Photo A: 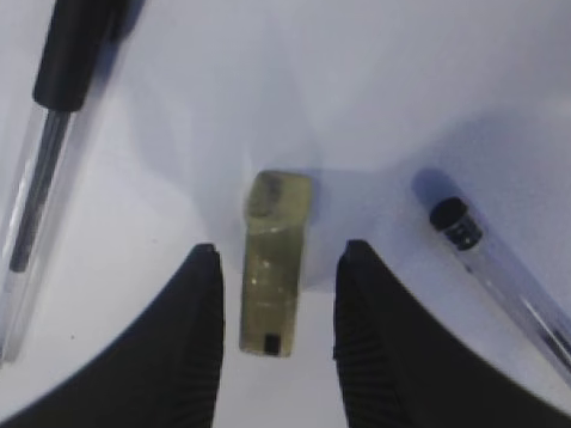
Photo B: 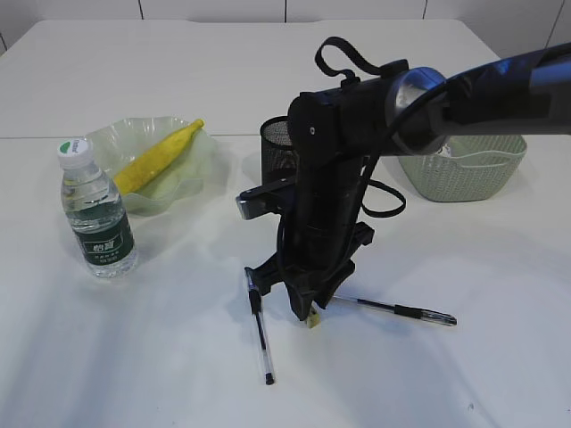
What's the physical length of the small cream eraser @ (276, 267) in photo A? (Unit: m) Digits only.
0.038
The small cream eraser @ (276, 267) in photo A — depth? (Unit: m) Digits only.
0.115
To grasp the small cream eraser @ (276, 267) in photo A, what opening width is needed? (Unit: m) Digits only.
0.012
